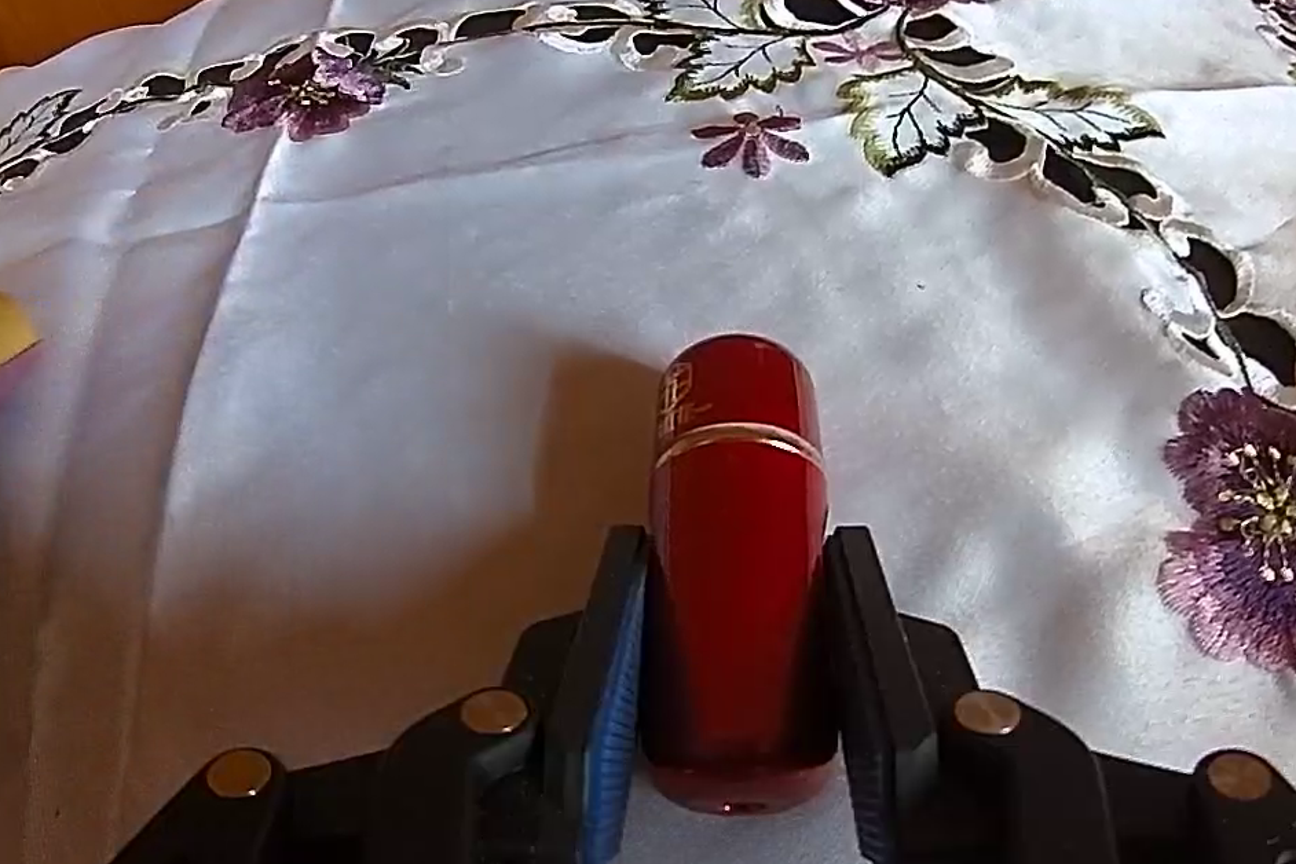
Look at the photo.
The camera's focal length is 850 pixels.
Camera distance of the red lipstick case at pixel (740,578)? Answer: 105 millimeters
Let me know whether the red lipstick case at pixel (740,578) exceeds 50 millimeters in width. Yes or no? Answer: no
